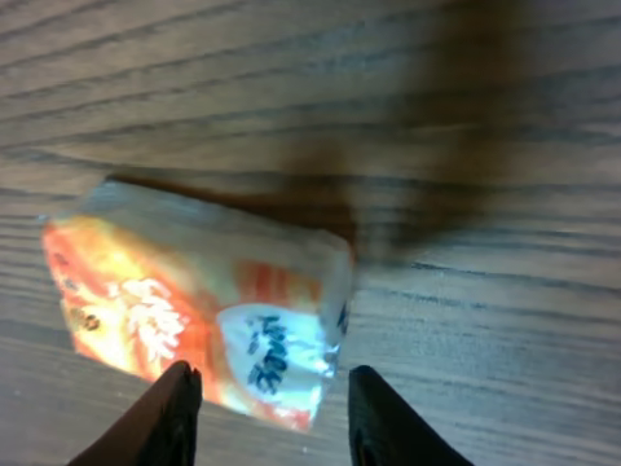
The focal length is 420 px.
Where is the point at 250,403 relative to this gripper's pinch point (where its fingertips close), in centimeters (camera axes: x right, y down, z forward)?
(-0.9, 0.8, 1.0)

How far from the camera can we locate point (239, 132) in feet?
0.34

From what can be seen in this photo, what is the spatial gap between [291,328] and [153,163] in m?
0.06

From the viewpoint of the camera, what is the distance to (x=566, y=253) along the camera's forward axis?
99 millimetres

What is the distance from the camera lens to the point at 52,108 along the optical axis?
0.372ft

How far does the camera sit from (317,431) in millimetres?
150

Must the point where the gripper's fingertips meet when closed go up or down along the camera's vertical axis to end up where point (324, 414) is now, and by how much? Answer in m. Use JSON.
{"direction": "down", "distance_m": 0.028}

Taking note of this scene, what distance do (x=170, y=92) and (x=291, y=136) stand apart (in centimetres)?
3.3

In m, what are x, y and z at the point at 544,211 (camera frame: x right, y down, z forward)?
(0.052, -0.005, 0.096)

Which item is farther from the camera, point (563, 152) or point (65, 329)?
point (65, 329)

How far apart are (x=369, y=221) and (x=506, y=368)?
57 mm

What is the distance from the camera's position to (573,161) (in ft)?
0.29

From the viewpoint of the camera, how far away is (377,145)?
9.8 cm

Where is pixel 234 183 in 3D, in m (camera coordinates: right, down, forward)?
(-0.020, -0.013, 0.111)

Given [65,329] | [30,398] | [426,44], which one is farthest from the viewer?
[30,398]

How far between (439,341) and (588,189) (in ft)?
0.17

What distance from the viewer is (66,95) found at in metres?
0.11

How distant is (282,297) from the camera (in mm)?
92

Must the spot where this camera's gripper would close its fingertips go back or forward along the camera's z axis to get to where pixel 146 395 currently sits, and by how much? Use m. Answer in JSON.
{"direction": "back", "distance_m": 0.020}

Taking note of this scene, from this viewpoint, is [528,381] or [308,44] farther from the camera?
[528,381]

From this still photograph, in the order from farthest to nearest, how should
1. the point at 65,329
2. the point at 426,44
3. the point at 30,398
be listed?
the point at 30,398 → the point at 65,329 → the point at 426,44

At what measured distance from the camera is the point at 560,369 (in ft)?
0.38

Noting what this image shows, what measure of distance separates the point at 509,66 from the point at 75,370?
187 millimetres

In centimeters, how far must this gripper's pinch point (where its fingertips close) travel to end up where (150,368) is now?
4.0

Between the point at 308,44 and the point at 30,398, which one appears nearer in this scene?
the point at 308,44

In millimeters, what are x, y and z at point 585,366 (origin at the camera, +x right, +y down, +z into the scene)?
(71, 35, 112)
